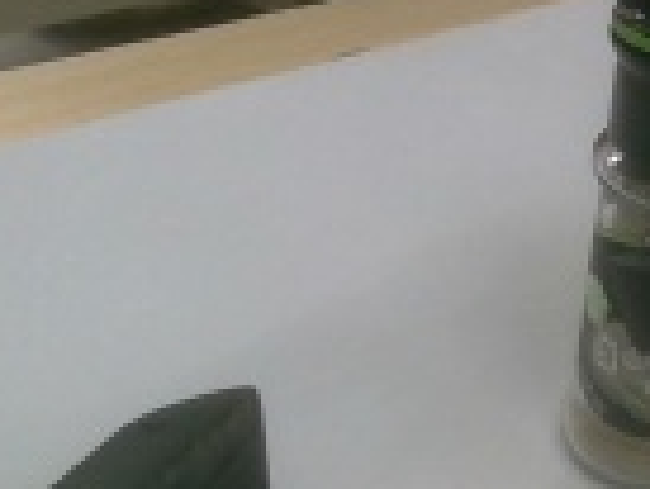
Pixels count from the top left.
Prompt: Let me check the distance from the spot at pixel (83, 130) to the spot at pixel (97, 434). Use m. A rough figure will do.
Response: 0.16 meters

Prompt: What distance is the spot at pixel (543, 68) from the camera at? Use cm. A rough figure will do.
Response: 45 centimeters

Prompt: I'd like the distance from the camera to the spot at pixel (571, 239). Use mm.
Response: 331 millimeters

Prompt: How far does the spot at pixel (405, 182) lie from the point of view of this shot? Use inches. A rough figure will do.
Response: 14 inches

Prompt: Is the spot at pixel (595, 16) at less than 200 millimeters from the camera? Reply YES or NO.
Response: NO

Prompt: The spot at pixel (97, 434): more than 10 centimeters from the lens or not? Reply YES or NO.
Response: YES

